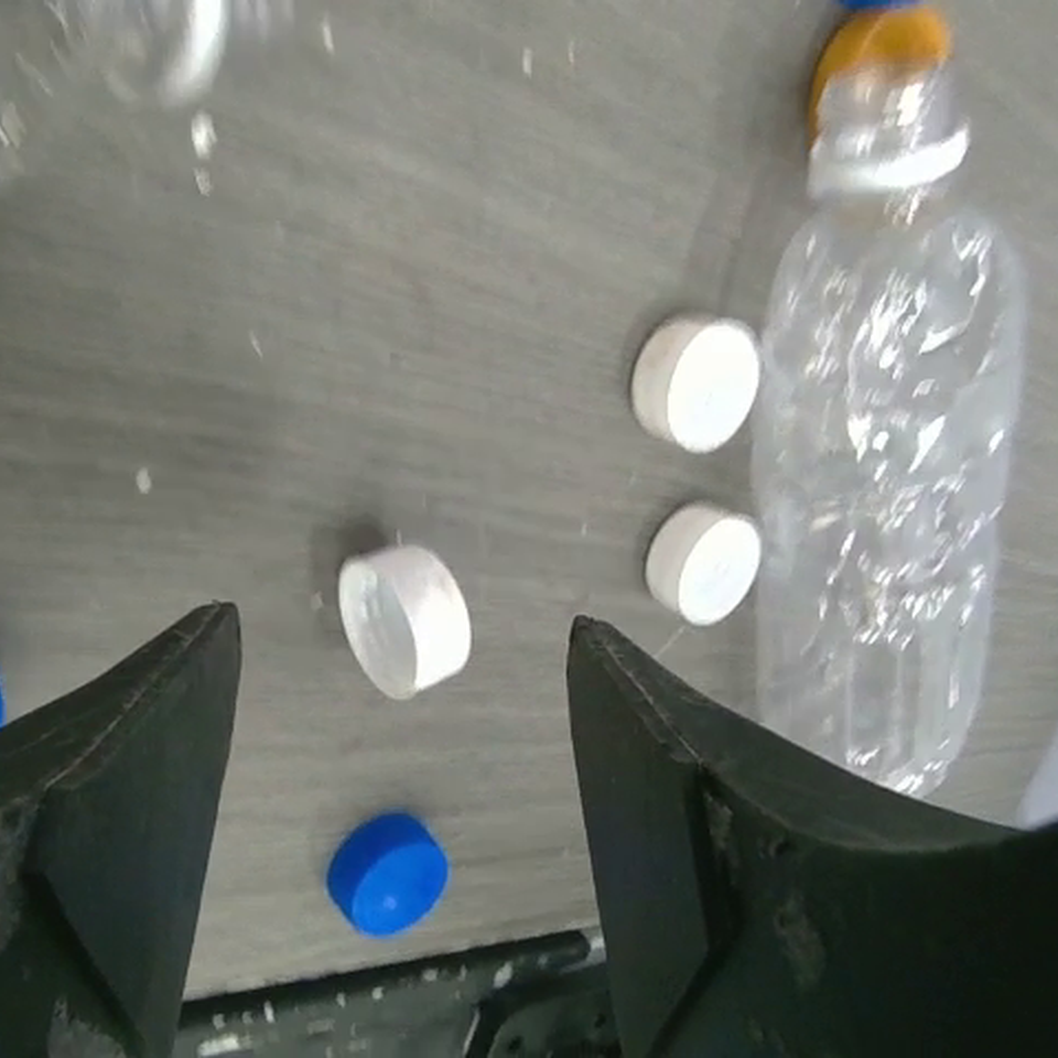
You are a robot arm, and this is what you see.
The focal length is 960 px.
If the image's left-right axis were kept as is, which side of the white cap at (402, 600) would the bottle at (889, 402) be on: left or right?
right

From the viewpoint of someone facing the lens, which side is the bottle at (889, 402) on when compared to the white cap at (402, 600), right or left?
left

